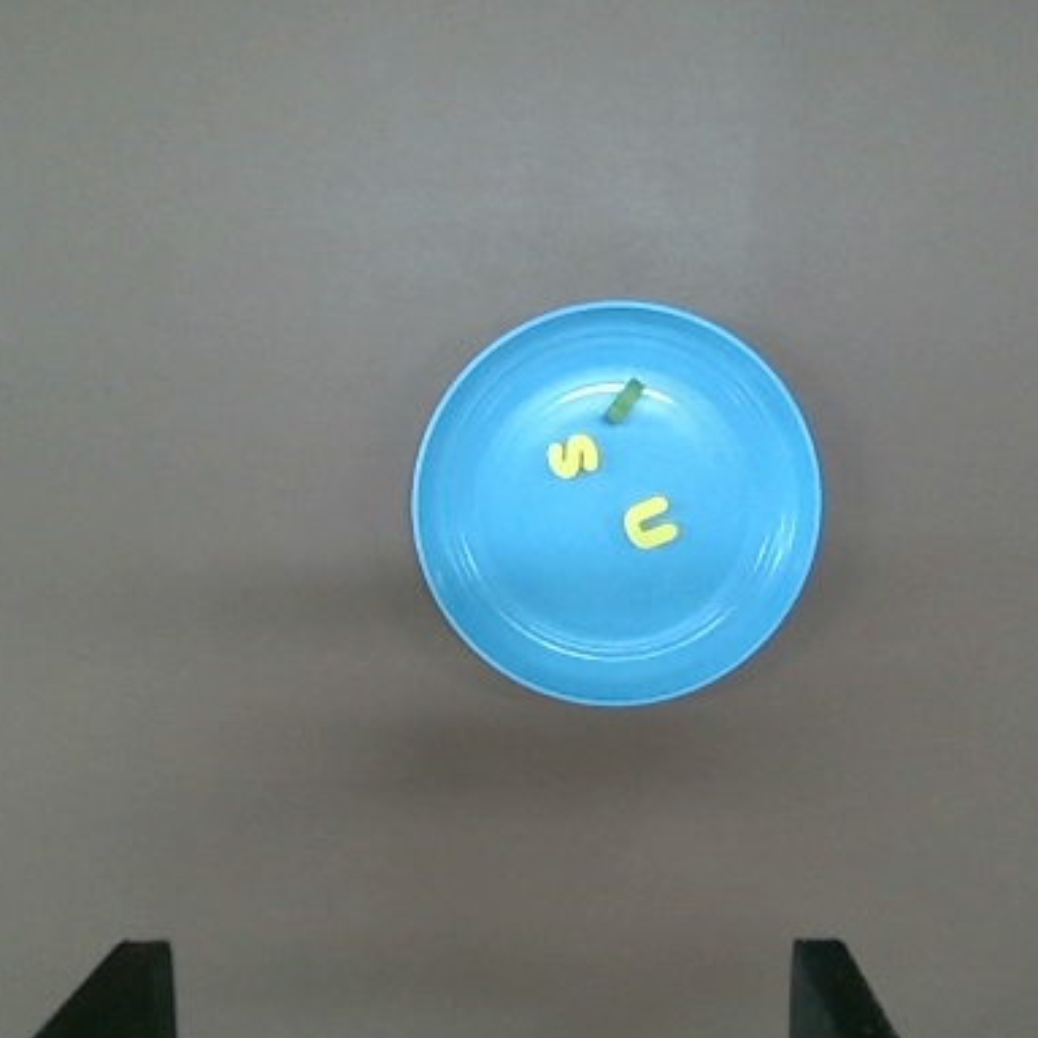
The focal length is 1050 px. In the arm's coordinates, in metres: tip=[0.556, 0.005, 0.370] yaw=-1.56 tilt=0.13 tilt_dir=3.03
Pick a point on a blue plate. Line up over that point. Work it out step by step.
Blue plate: pixel (571, 587)
Spot straight below the gripper: (542, 530)
Gap right in the image ≈ 0.015 m
Gap up in the image ≈ -0.029 m
Image right, in the arm's axes = (cos(yaw), sin(yaw)) = (cos(-1.56), sin(-1.56)) = (0.011, -1.000)
Image up, in the arm's axes = (-sin(yaw), cos(yaw)) = (1.000, 0.011)
Move = gap right · image right + gap up · image up = 0.015 · (0.011, -1.000) + (-0.029) · (1.000, 0.011) = (-0.029, -0.015) m
Target = tip + move = (0.556, 0.005) + (-0.029, -0.015) = (0.527, -0.010) m
Distance to move = √((-0.029)² + (-0.015)²) = 0.033 m
Already lined up (within 0.02 m)? 0.033 ≥ 0.02, so no
